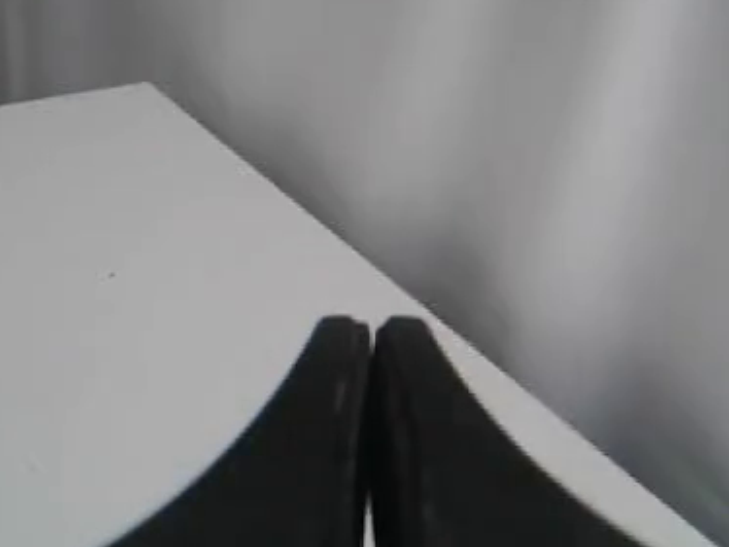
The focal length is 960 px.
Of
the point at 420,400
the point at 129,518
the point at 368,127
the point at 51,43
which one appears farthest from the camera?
the point at 51,43

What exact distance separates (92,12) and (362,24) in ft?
1.717

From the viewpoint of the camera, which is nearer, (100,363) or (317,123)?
(100,363)

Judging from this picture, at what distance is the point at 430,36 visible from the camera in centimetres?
77.7

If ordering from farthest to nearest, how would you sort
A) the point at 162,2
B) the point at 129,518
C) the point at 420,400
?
the point at 162,2, the point at 129,518, the point at 420,400

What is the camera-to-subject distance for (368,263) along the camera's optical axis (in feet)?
2.902

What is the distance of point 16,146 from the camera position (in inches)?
37.82

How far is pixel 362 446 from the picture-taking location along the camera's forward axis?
0.097 m

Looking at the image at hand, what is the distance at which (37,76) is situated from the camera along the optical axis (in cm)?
139.0

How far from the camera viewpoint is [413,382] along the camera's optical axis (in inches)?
3.86

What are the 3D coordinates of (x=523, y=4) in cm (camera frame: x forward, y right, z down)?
(69.6, 11.9, -19.9)

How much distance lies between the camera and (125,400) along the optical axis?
0.690m

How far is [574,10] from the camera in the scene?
666 mm

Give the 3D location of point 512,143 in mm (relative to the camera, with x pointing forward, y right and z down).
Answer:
(754, 117, -103)

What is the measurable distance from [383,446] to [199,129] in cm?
99.2

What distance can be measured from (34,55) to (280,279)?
757 mm

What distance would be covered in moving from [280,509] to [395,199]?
0.813 meters

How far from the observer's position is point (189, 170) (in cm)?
97.2

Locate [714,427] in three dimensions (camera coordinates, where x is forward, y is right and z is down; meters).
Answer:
(0.720, 0.254, 0.110)

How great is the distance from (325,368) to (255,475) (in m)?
0.022

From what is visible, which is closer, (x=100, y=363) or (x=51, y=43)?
(x=100, y=363)

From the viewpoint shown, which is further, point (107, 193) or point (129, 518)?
point (107, 193)

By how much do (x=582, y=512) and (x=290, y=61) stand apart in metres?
0.890
